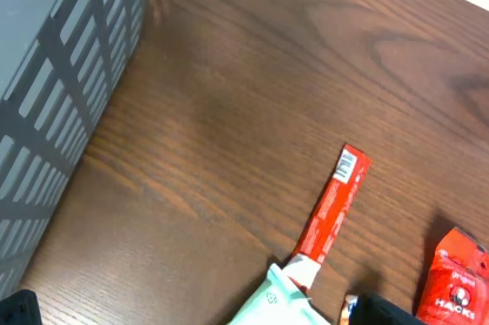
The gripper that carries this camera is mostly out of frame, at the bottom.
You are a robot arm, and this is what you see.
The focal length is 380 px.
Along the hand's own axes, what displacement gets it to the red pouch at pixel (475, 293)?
right by 25.4 cm, down by 17.0 cm, forward by 18.7 cm

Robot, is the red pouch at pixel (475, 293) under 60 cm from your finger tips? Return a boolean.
true

